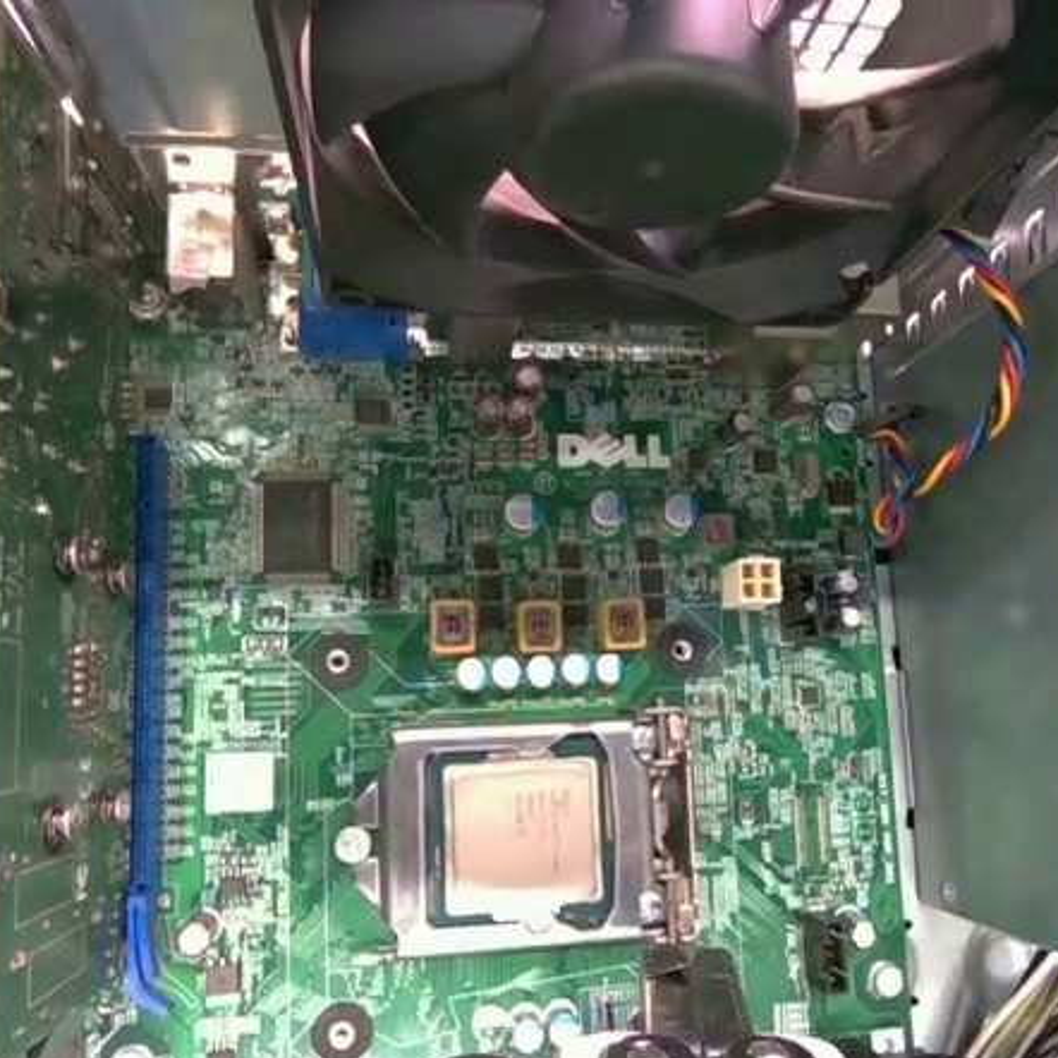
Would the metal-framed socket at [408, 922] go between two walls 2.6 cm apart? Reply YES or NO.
NO
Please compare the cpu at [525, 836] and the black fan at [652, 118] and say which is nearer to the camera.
The black fan
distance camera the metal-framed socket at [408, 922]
Approx. 194 mm
